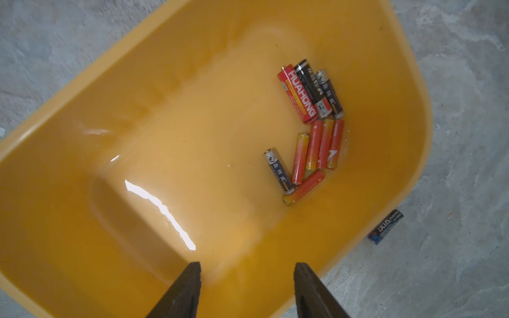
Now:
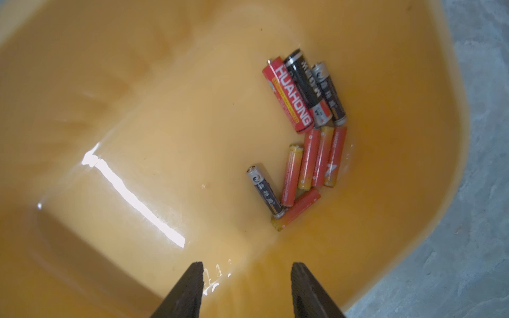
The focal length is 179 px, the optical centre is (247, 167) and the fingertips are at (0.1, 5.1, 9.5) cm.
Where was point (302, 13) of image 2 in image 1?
[307, 34]
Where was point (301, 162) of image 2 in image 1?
[308, 147]
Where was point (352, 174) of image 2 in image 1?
[350, 158]
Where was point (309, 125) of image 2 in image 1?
[314, 116]
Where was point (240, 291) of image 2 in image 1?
[256, 258]
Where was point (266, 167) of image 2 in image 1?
[279, 152]
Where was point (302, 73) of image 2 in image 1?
[308, 76]
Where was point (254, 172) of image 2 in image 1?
[270, 154]
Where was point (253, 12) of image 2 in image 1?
[271, 32]
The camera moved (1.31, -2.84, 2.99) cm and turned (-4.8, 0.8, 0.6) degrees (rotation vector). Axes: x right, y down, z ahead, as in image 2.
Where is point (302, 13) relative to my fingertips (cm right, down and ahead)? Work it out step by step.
In image 1: (307, 34)
Lens distortion: small
Without the rotation = (307, 34) rotated by (4.8, -0.8, -0.6) degrees = (307, 9)
Disparity in x = 307 − 302 = 5 px, too small to triangulate
Depth ≈ 10.8 cm
Right of the camera ≈ 3.4 cm
Down from the camera ≈ -8.7 cm
Offset = (right, down, depth) − fingertips = (3.4, -8.7, 10.8) − (0.1, 5.1, 9.5) = (3.3, -13.8, 1.3) cm
If I closed now, would that point be between the fingertips? no
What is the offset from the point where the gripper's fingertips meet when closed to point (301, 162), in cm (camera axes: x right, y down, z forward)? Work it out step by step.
In image 1: (308, 147)
Lens distortion: small
Without the rotation = (308, 147) rotated by (4.8, -0.8, -0.6) degrees = (306, 131)
Disparity in y = 131 − 162 = -31 px
Pixels from centre = 131 − 167 = -36 px
Depth = (focal length × move down − pixels from centre × move ahead) ÷ disparity = (179 × (-2.84) − (-36) × 2.99) ÷ (-31) = (-508.36 − (-107.64)) ÷ (-31) = -400.72 ÷ (-31) = 12.9 cm
Right of the camera = (x − centre x) × depth ÷ focal length = (301 − 247) × 12.9 ÷ 179 = 3.9 cm
Down from the camera = (y − centre y) × depth ÷ focal length = (162 − 167) × 12.9 ÷ 179 = -0.4 cm
Offset = (right, down, depth) − fingertips = (3.9, -0.4, 12.9) − (0.1, 5.1, 9.5) = (3.8, -5.5, 3.4) cm
If I closed now, would that point be between the fingertips? no
